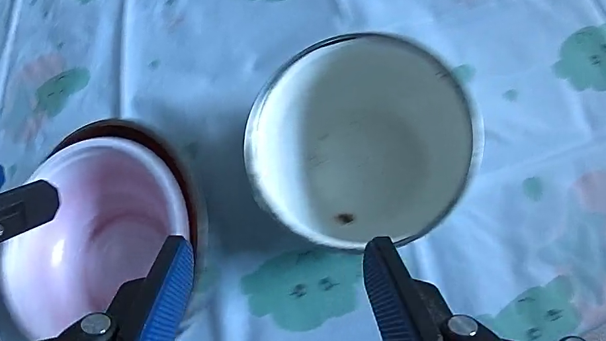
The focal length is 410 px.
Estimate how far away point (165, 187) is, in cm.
18.3
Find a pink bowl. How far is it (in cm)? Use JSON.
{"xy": [92, 226], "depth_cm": 23.3}
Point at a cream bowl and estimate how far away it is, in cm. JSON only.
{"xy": [364, 147], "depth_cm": 22.4}
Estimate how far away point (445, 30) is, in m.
0.234
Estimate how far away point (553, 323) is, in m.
0.160
